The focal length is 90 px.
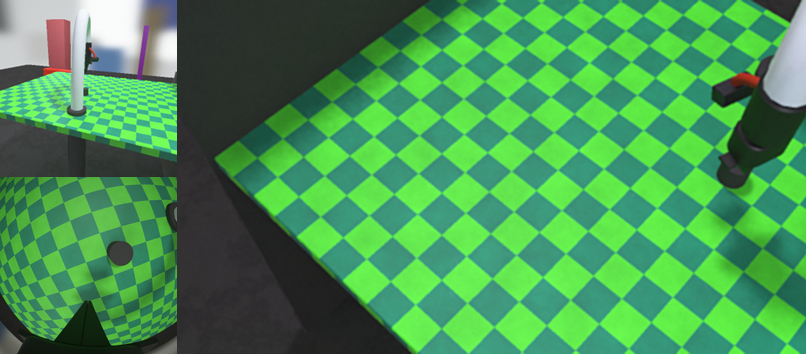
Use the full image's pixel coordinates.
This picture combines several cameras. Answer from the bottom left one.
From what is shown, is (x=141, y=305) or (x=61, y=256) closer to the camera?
(x=61, y=256)

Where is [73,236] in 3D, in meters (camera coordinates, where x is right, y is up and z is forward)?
(-0.034, 0.062, 0.189)

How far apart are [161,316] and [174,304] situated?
78mm

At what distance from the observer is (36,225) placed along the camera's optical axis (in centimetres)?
18.6

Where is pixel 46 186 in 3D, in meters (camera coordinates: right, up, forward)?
(-0.119, 0.205, 0.155)

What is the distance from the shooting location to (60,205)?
170mm

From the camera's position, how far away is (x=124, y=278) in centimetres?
20.7

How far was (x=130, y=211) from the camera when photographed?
6.40 inches

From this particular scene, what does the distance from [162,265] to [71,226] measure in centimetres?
25.7

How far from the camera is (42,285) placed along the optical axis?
23.1 centimetres

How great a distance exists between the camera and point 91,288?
8.66 inches

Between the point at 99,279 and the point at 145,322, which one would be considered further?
the point at 145,322

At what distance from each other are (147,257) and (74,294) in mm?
211

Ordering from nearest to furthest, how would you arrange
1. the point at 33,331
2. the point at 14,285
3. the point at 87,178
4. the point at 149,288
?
the point at 87,178
the point at 149,288
the point at 14,285
the point at 33,331

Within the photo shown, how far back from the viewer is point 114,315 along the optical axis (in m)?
0.243

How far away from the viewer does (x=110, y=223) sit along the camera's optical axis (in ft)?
0.574

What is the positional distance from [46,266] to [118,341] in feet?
1.415
